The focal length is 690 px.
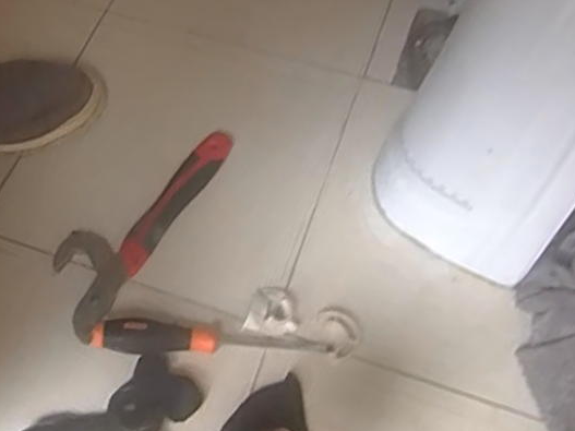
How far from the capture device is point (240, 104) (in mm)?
735

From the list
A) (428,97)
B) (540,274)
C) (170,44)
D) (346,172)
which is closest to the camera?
(428,97)

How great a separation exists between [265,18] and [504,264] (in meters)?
0.387

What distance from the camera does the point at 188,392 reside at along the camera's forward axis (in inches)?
22.09

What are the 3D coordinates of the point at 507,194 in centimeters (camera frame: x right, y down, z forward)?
(16.8, -1.5, 55.8)

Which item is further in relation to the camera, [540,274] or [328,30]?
[328,30]

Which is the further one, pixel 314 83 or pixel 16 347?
pixel 314 83

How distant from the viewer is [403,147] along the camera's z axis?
23.94 inches

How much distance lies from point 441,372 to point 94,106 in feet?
1.364

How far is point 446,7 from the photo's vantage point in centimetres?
77.2

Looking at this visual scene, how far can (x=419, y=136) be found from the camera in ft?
1.919

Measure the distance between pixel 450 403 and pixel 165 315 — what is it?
24.9 centimetres

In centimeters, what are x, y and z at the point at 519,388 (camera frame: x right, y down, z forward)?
(18.8, 14.3, 58.3)

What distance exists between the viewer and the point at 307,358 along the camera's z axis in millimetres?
585

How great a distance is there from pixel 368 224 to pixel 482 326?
0.136 meters

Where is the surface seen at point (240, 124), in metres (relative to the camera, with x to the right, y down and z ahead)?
(-0.050, -0.094, 0.723)

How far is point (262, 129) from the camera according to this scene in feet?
2.368

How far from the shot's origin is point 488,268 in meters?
0.622

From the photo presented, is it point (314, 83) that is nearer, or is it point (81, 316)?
point (81, 316)

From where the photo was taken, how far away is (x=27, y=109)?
0.657 meters

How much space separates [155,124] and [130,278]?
0.186m

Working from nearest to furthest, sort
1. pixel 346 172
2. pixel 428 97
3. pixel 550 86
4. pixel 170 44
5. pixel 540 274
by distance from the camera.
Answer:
pixel 550 86 → pixel 428 97 → pixel 540 274 → pixel 346 172 → pixel 170 44

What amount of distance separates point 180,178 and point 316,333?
196 millimetres
